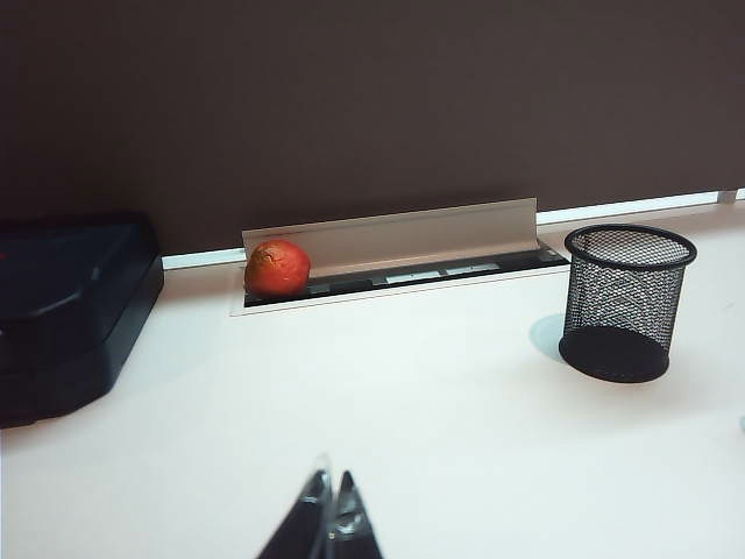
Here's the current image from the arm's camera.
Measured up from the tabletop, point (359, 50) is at 23.8 cm.
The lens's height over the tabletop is 24.9 cm.
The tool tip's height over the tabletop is 17.6 cm.
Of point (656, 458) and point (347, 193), point (656, 458) is lower.
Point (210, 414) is 0.0 cm above the tabletop.
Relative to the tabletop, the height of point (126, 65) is 24.0 cm.
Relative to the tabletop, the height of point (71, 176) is 13.0 cm.
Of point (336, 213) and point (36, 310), point (336, 213) is lower.
